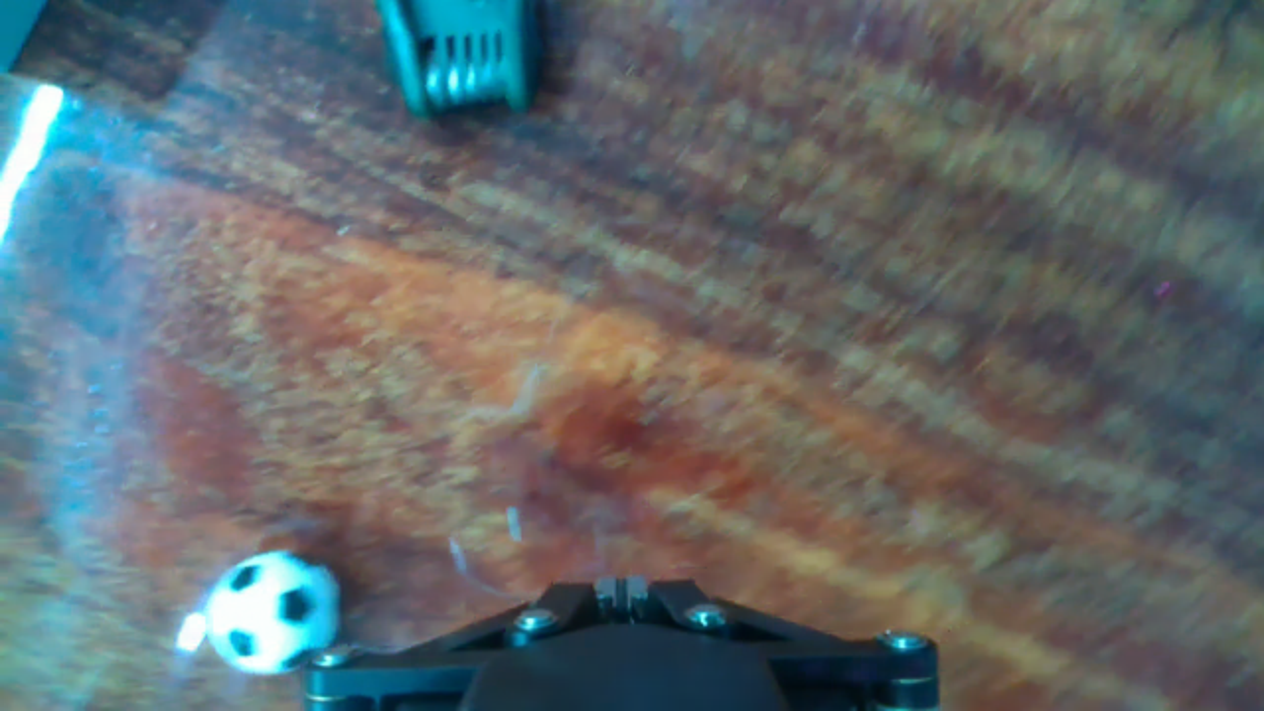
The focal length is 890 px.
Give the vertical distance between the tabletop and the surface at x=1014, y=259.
Its height is 0 millimeters.

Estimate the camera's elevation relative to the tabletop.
The camera is at 276 millimeters.

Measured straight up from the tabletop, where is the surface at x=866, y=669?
It's 165 millimeters up.

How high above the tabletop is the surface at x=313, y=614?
It's 25 millimeters up.

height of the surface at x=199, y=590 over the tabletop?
It's 0 millimeters up.

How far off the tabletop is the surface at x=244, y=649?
Its height is 30 millimeters.

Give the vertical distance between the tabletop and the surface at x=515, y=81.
Its height is 18 millimeters.

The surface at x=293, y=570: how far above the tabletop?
Its height is 21 millimeters.

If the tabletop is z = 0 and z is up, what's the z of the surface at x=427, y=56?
Its height is 15 millimeters.

